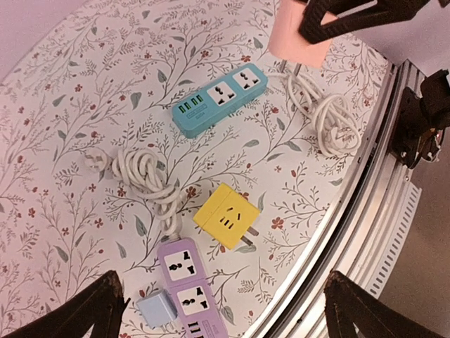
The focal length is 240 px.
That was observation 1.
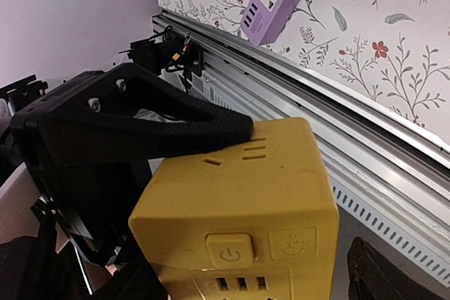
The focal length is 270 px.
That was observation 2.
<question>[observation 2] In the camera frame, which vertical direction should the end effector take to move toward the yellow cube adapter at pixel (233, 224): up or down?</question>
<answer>Up.</answer>
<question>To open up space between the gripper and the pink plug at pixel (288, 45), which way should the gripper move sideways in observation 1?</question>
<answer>Left.</answer>
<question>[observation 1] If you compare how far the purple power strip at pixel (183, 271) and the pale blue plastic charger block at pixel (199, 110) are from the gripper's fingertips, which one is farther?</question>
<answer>The pale blue plastic charger block.</answer>
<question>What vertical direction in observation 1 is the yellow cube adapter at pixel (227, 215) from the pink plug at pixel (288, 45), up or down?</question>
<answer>Down.</answer>
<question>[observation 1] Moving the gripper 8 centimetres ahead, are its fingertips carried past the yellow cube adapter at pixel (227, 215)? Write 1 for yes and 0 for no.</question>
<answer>0</answer>
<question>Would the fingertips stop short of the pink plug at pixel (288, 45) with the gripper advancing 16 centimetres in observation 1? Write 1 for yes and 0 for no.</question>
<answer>0</answer>
